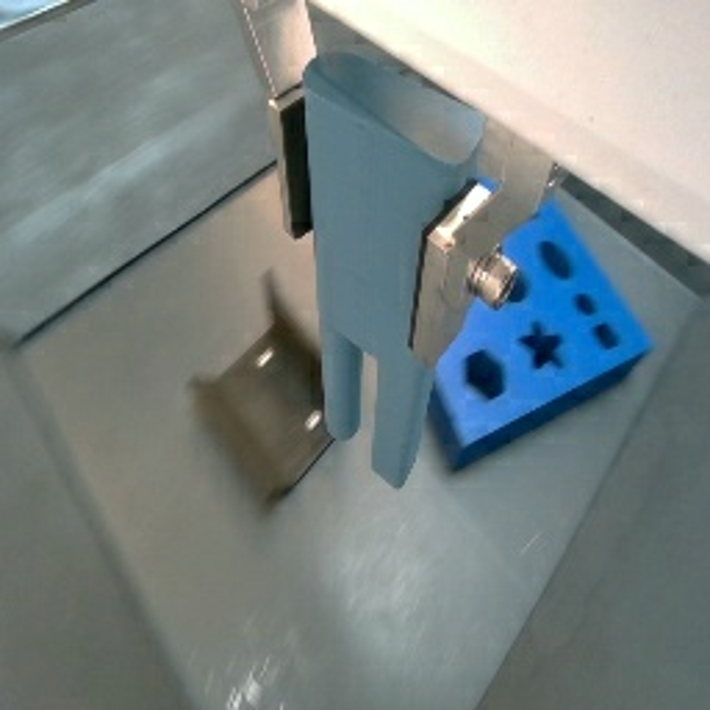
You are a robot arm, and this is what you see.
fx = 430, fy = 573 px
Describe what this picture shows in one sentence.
A gripper holds a blue-grey, two-pronged piece above a grey metal surface, where a dark bracket-like part and a blue block with shaped holes are lying.

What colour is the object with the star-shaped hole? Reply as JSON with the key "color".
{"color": "blue"}

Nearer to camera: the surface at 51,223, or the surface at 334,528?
The surface at 334,528.

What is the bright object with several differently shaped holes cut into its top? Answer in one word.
Block

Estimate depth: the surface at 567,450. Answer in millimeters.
About 439 mm.

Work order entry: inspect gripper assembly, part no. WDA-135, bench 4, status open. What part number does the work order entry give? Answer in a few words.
WDA-135

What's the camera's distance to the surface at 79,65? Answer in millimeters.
About 478 mm.

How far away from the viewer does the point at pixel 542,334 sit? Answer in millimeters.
About 443 mm.

